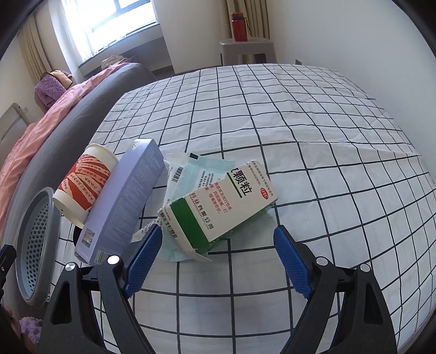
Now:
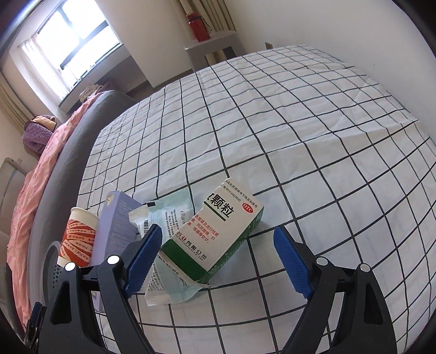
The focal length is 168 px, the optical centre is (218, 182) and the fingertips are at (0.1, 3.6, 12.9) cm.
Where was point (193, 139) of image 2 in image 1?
[229, 117]
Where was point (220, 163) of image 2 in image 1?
[255, 140]
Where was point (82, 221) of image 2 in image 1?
[99, 158]
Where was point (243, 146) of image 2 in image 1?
[277, 132]
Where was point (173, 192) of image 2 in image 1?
[207, 154]
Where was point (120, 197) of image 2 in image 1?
[150, 144]
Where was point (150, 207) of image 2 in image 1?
[191, 158]
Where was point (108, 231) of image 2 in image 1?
[128, 174]
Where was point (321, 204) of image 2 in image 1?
[339, 192]
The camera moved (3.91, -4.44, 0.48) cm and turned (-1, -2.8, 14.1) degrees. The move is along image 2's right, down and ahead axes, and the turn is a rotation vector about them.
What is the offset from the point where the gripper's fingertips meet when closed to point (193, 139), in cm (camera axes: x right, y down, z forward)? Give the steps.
Match in image 1: (229, 117)
Lens distortion: small
Corrected for the turn = (229, 117) rotated by (1, 2.8, -14.1) degrees = (221, 112)
Shift in x = 221 - 193 = 28 px
Pixels from centre = 221 - 218 = 3 px
Depth = (focal length * move right - pixels from centre * move ahead) / shift = (168 * 3.91 - 3 * 0.48) / 28 = (656.88 - 1.44) / 28 = 655.44 / 28 = 23.4 cm
Right of the camera = (x - centre x) * depth / focal length = (193 - 218) * 23.4 / 168 = -3.5 cm
Down from the camera = (y - centre y) * depth / focal length = (139 - 182) * 23.4 / 168 = -6.0 cm
Offset = (right, down, depth) - fingertips = (-3.5, -6.0, 23.4) - (0.1, 3.6, 12.9) = (-3.6, -9.6, 10.5) cm
Is that point where the fingertips would close? no
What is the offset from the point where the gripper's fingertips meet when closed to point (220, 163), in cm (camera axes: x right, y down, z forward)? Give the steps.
Match in image 1: (255, 140)
Lens distortion: too large to triangulate
Depth ≈ 18.9 cm
Right of the camera = (x - centre x) * depth / focal length = (220 - 218) * 18.9 / 168 = 0.2 cm
Down from the camera = (y - centre y) * depth / focal length = (163 - 182) * 18.9 / 168 = -2.1 cm
Offset = (right, down, depth) - fingertips = (0.2, -2.1, 18.9) - (0.1, 3.6, 12.9) = (0.1, -5.7, 6.0) cm
Is that point where the fingertips would close? no
